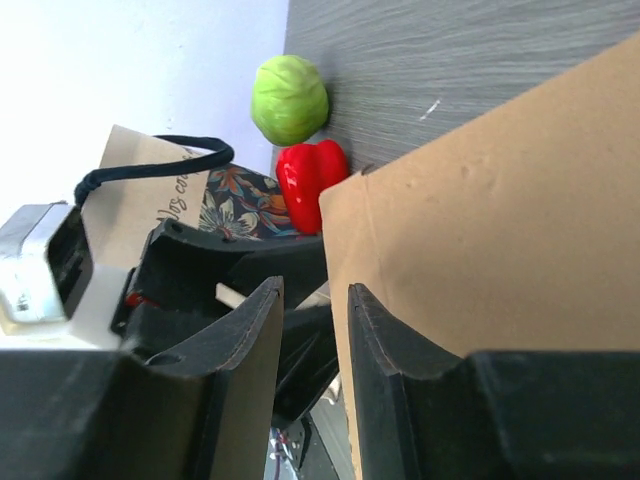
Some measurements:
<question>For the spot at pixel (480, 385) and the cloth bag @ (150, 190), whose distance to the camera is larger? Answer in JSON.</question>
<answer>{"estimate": "cloth bag @ (150, 190)"}</answer>
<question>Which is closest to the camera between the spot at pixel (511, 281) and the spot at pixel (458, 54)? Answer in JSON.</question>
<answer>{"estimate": "spot at pixel (511, 281)"}</answer>
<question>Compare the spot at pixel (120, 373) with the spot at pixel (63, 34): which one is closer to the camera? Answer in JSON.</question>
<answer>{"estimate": "spot at pixel (120, 373)"}</answer>
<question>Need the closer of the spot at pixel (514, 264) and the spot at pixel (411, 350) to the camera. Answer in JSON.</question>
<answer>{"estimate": "spot at pixel (411, 350)"}</answer>
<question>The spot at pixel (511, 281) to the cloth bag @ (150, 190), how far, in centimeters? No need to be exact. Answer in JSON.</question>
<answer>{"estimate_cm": 33}</answer>
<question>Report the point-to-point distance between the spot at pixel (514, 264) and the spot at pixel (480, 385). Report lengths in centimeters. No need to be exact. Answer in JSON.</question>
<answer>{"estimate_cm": 11}</answer>
